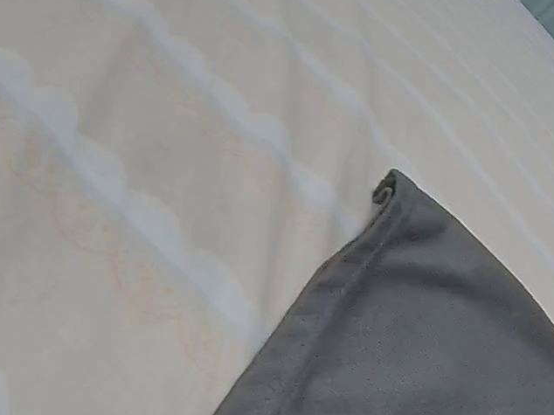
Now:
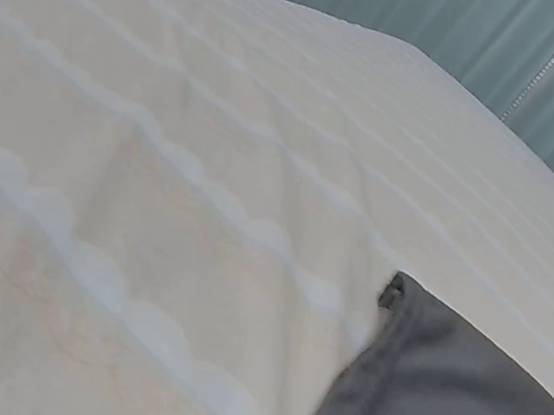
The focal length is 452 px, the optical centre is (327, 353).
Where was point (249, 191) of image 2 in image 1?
[250, 85]
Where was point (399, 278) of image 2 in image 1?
[393, 176]
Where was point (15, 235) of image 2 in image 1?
[22, 133]
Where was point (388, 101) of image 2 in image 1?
out of view
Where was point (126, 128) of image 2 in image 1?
[128, 24]
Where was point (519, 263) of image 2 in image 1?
[527, 170]
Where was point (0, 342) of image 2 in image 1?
[11, 232]
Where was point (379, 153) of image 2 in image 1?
[391, 47]
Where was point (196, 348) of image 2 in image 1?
[190, 236]
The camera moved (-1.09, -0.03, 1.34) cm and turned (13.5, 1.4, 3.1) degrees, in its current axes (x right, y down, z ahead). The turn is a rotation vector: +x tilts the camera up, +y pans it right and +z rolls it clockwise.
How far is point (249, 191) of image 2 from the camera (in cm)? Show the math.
In image 1: (250, 85)
Lens distortion: too large to triangulate
Depth: about 20.8 cm
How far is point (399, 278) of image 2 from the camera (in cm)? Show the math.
In image 1: (393, 176)
Lens distortion: too large to triangulate
Depth: about 21.1 cm
